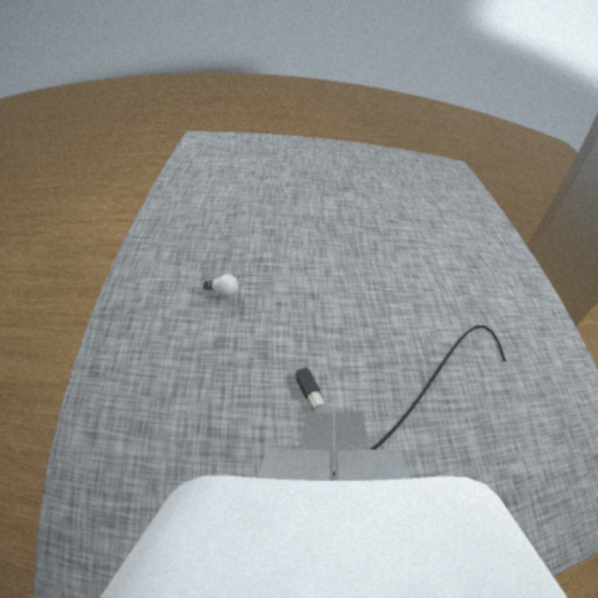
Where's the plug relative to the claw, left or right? left
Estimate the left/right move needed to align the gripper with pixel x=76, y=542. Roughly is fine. 24 centimetres left
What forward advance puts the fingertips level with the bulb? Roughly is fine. 26 centimetres
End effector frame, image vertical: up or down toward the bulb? up
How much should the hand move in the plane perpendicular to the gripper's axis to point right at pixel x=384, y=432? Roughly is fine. 5 centimetres right and 10 centimetres down
